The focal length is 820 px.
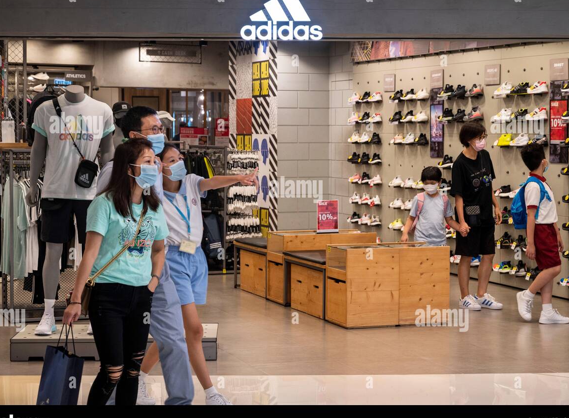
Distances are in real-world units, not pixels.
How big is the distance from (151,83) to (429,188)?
971 cm

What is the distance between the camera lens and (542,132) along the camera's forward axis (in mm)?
9347

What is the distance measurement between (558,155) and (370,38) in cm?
427

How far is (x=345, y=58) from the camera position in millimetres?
13078

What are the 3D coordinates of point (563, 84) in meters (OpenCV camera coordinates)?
(3.08, -1.37, 9.00)

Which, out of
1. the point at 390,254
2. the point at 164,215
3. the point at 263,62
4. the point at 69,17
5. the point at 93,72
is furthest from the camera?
the point at 93,72

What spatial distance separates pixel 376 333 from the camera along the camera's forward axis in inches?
285

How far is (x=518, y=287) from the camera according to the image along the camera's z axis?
32.2 feet

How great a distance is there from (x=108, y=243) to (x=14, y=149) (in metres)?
4.08

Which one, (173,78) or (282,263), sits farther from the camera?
(173,78)

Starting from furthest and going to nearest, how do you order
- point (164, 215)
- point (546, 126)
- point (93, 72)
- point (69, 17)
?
point (93, 72), point (546, 126), point (69, 17), point (164, 215)

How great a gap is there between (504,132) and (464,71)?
3.85 feet

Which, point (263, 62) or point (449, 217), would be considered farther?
point (263, 62)

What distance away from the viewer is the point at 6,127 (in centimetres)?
802

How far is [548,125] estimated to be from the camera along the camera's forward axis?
30.4 feet

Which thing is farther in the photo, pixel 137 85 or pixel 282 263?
pixel 137 85

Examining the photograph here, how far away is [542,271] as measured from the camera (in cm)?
759

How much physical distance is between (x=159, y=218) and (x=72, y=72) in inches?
488

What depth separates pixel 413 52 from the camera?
11.6m

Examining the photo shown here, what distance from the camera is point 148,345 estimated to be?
6225 millimetres

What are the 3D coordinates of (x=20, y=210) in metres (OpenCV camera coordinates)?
(-2.51, 0.01, 7.79)

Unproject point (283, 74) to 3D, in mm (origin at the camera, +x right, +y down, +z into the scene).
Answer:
(-11, -2063, 12574)
